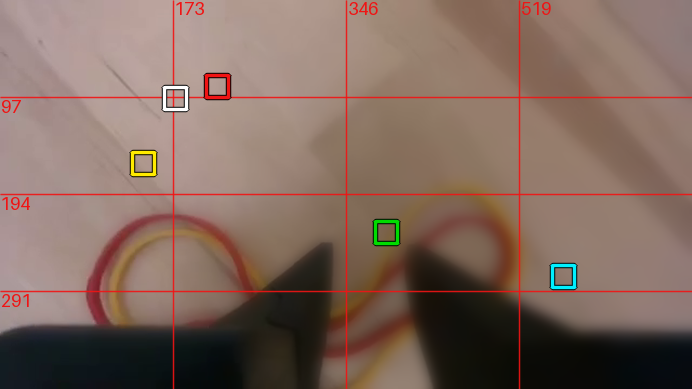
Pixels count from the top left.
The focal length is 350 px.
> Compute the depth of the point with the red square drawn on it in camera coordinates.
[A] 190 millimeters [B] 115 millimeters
B
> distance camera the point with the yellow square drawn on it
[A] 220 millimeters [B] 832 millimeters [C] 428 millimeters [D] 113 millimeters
D
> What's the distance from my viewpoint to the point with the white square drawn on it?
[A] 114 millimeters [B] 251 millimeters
A
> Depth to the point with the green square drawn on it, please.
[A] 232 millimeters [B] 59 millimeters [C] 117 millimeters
C
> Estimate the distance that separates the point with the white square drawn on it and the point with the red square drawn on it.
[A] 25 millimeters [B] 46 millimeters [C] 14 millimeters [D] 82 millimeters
C
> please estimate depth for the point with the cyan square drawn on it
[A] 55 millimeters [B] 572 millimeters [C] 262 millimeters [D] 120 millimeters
D
